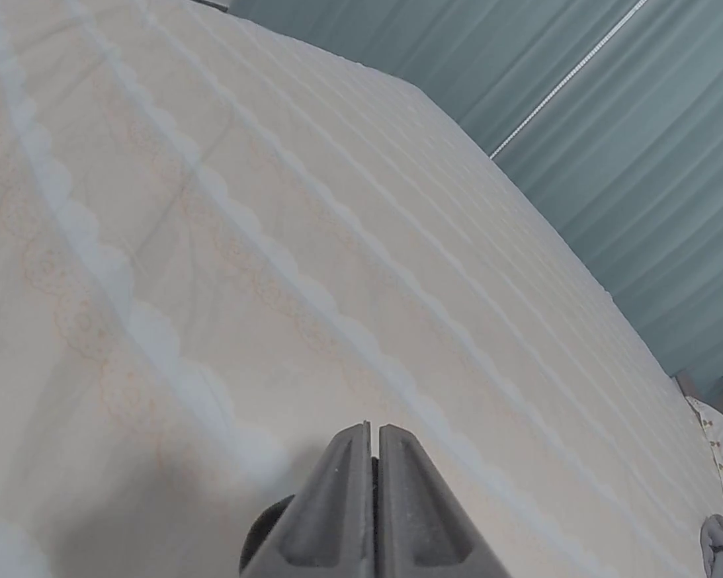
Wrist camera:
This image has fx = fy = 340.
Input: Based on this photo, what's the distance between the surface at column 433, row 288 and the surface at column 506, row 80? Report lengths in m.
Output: Approx. 1.265 m
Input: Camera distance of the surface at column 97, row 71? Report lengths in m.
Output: Approx. 0.160 m
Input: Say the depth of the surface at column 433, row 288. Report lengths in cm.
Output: Approx. 24.9 cm
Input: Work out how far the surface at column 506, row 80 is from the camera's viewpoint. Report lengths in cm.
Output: Approx. 110.1 cm
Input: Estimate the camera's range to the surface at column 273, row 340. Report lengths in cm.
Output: Approx. 14.3 cm
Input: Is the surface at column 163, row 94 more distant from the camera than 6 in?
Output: Yes
